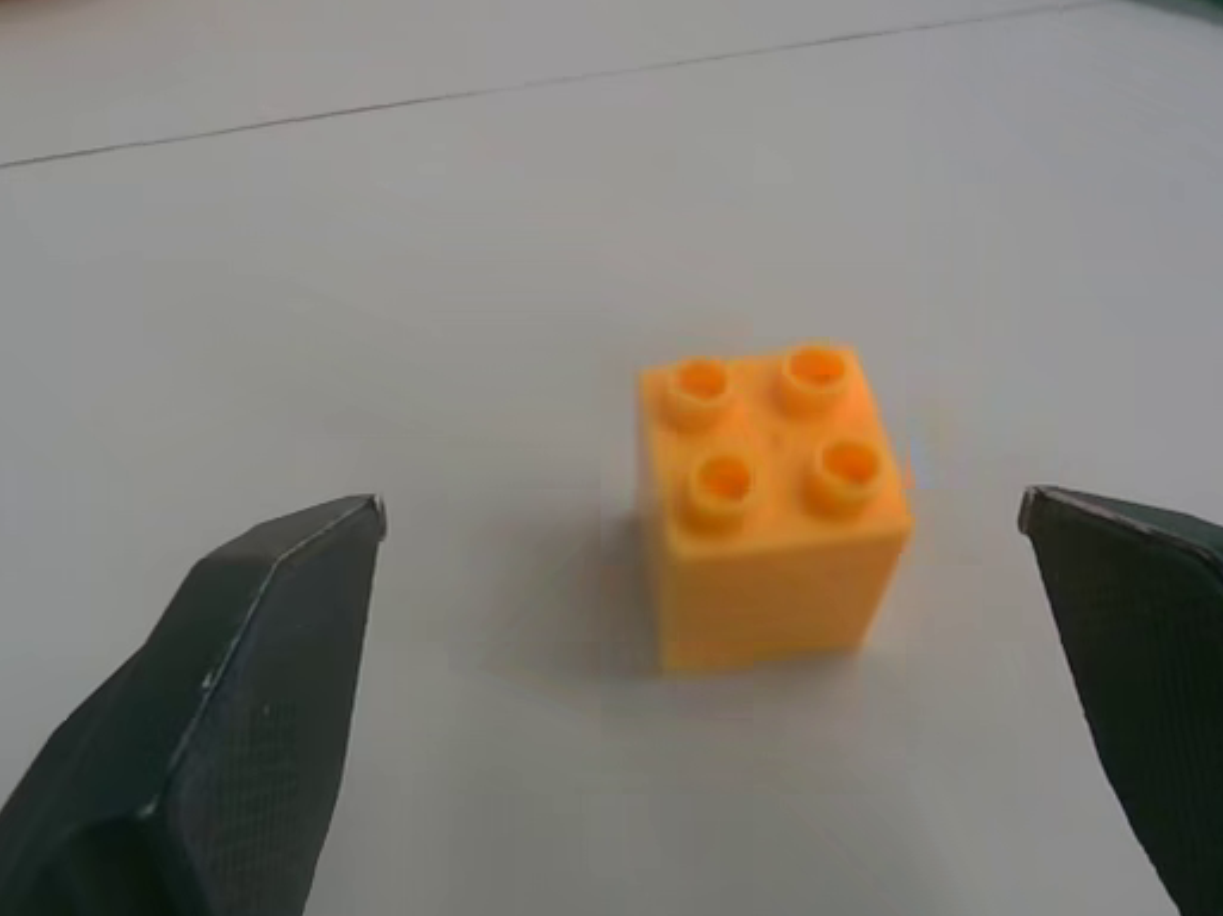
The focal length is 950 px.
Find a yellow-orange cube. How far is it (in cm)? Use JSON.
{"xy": [773, 504], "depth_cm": 12.0}
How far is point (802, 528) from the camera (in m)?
0.12
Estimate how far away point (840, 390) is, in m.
0.12
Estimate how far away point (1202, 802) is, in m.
0.07
